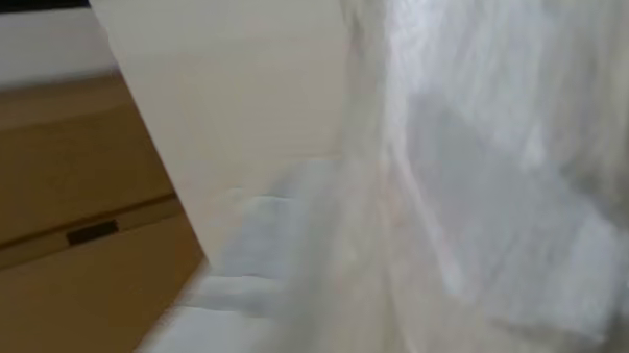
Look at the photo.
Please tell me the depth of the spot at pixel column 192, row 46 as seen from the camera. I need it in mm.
267
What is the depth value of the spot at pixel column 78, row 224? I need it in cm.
156.8
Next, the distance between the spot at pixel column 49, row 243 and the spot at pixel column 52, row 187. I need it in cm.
11.7
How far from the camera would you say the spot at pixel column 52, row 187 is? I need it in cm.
155.3
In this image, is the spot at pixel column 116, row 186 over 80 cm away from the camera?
yes
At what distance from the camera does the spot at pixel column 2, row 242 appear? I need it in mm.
1484
